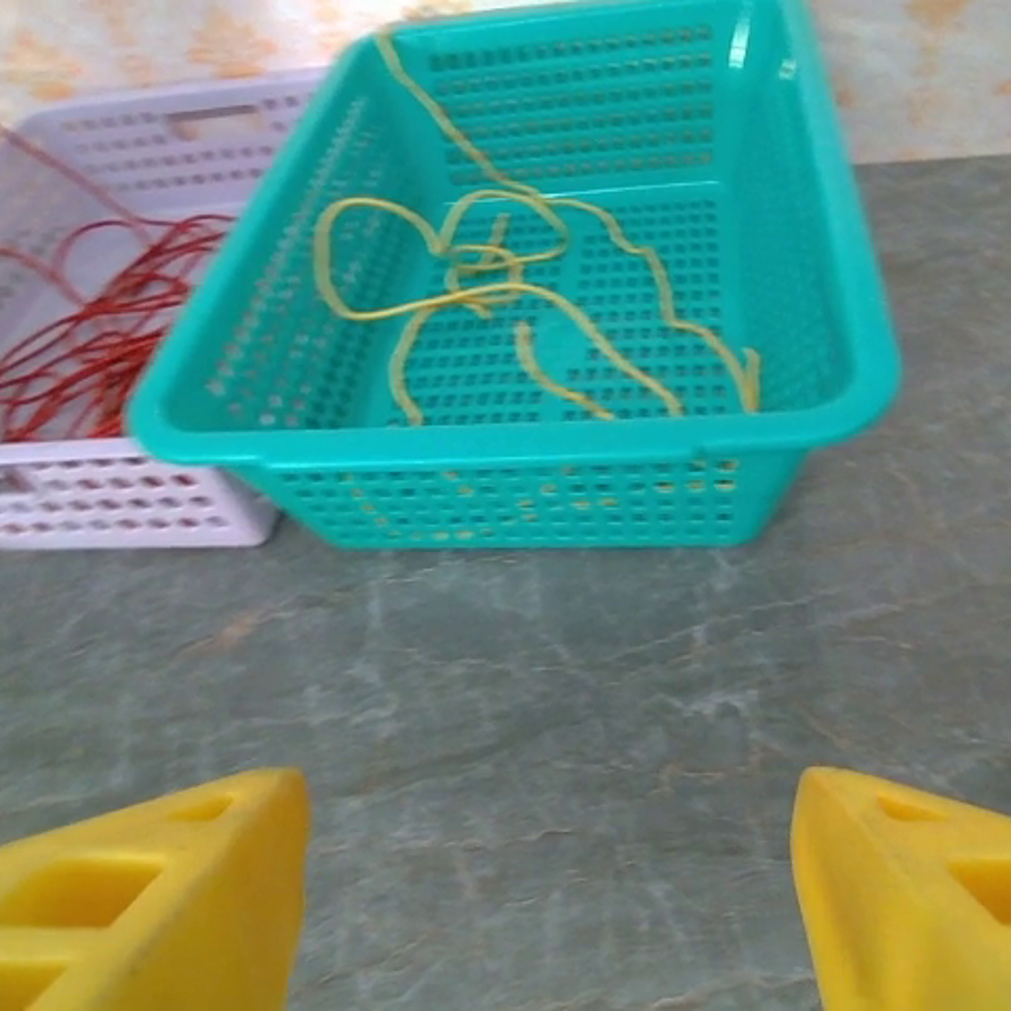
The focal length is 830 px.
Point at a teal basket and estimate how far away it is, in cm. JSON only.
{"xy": [498, 456], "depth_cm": 25.2}
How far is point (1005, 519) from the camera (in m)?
0.333
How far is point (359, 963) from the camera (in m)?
0.263
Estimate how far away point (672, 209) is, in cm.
50.3
